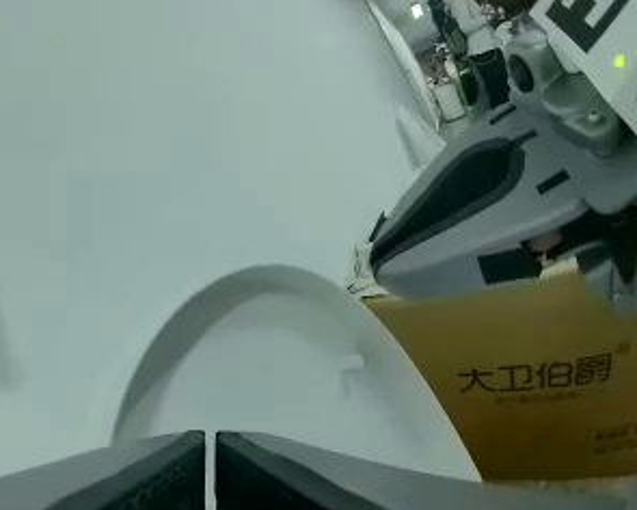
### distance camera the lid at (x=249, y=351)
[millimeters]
It's roughly 261 mm from the lens.

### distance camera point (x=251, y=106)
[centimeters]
Looks like 66.6 cm.

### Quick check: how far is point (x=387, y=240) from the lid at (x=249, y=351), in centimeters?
Just about 14.6 cm.

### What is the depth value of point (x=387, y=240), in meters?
About 0.191 m from the camera.

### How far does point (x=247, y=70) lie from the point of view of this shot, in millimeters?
It's about 696 mm away.

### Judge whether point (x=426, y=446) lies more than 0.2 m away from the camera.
yes

